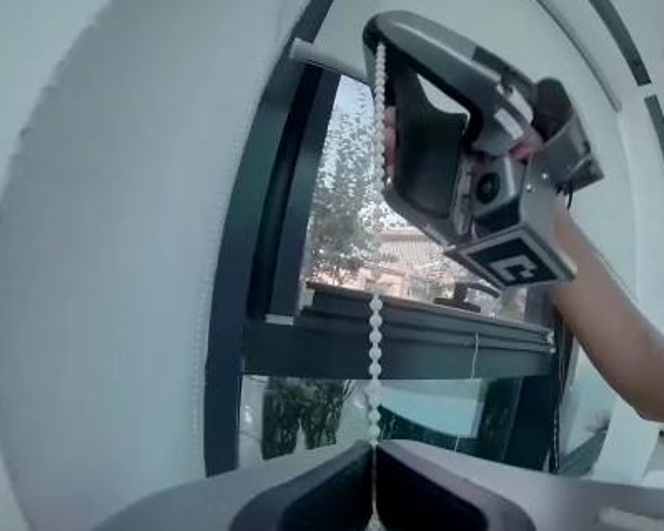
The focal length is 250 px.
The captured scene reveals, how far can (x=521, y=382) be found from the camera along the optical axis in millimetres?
542

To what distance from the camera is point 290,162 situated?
314mm

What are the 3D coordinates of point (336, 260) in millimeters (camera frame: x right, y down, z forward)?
(7, -7, 343)

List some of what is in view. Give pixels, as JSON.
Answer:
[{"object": "chain", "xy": [375, 267]}]

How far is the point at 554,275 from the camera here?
12.8 centimetres

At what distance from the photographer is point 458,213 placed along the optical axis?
0.16m

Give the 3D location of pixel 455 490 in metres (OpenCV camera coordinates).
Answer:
(0.034, 0.062, 0.047)

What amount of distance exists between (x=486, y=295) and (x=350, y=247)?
0.31 meters

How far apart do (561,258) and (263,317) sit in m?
0.28

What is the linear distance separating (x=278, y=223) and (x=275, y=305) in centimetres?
9.6

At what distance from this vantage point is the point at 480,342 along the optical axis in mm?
379

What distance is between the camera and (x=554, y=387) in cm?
46.2

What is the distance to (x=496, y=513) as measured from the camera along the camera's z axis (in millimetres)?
33

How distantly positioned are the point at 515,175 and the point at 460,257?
0.220ft

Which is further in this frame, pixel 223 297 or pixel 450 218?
pixel 223 297

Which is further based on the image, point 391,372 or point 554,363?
point 554,363

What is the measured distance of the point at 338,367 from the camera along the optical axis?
303mm
